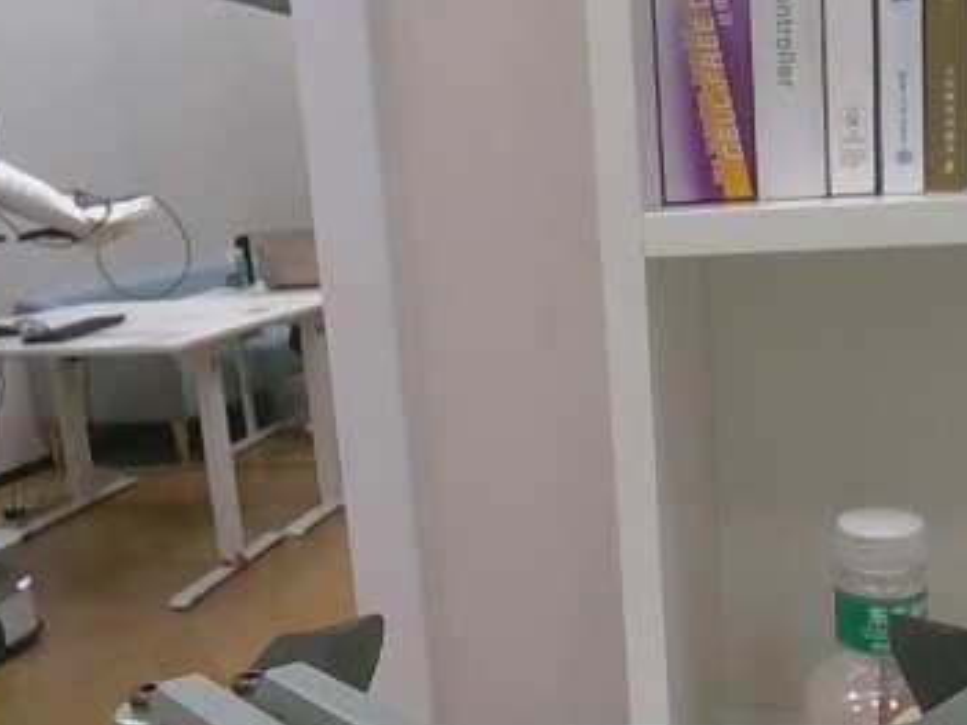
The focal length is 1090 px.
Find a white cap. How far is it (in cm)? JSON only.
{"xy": [882, 538], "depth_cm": 46.8}
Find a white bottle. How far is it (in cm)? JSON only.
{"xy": [858, 690], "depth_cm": 47.9}
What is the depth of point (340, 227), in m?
0.722
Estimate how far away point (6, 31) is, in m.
4.220
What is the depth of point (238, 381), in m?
4.490
